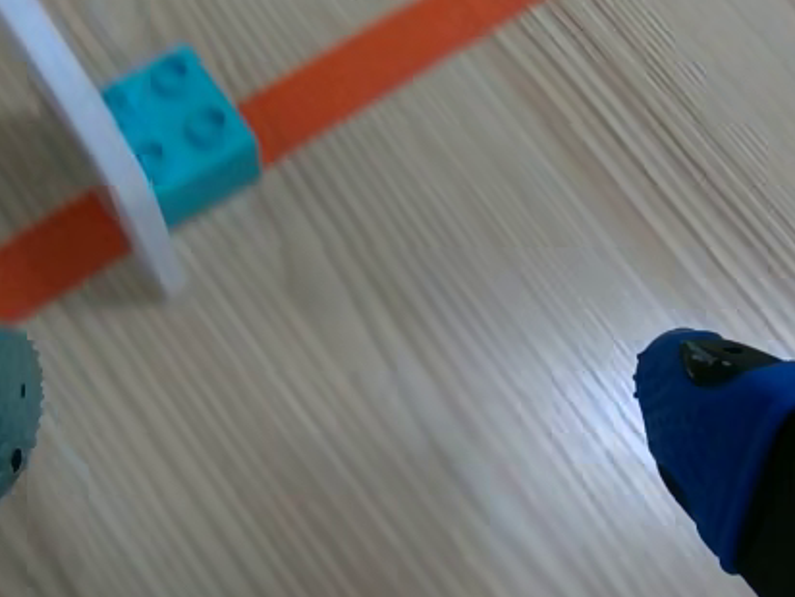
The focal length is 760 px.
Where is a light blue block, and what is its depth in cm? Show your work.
Location: (193, 145)
Opposite edges: (147, 64), (221, 197)
Size in the image = √((221 − 147)² + (197 − 64)²) = 152 px
Real size ≈ 3.7 cm
Distance from the camera = focal length × real size / size in the image = 760 × 3.7 / 152 = 18.5 cm
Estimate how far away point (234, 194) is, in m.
0.203
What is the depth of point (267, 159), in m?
0.205
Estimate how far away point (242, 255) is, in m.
0.199
